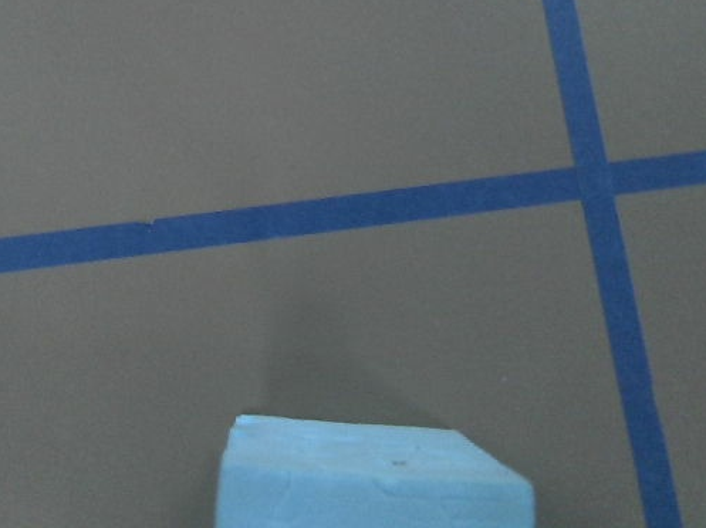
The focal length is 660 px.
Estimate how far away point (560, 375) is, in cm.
19.0
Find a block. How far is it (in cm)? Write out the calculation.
Pixel: (290, 471)
Endpoints: (220, 471), (513, 471)
Apparent size = 513 − 220 = 293 px
True size ≈ 6.0 cm
Distance = focal length × true size ÷ apparent size = 660 × 6.0 ÷ 293 = 13.5 cm
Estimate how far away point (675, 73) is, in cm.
20.5
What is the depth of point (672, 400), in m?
0.190
